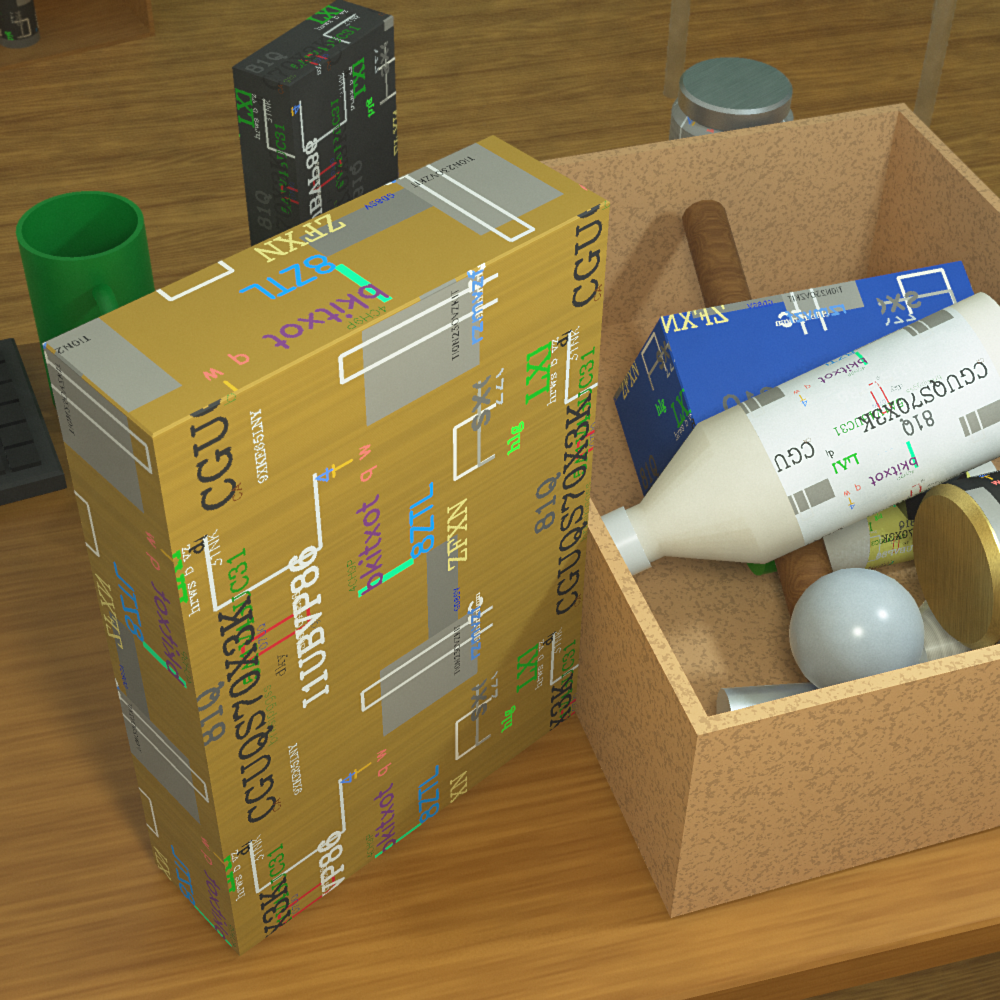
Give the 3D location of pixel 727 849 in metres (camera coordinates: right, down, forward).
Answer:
(0.093, 0.142, 0.674)

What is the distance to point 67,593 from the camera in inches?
32.83

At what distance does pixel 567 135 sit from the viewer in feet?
8.131

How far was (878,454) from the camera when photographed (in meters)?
0.699

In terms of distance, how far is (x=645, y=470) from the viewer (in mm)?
872

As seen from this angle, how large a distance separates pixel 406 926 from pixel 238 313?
29.1 cm

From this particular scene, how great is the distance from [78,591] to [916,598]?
1.384 feet

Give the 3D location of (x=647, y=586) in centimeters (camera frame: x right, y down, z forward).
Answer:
(7.4, 4.4, 83.5)

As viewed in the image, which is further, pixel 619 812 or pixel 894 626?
pixel 619 812

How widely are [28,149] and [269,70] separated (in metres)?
1.709

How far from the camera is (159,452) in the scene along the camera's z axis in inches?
19.48

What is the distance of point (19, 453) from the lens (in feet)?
2.907

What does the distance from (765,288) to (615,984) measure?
48.7cm

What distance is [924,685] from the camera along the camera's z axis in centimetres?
64.1

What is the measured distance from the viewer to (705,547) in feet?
2.369

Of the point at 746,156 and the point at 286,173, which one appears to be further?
the point at 746,156

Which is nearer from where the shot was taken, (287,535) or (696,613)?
(287,535)

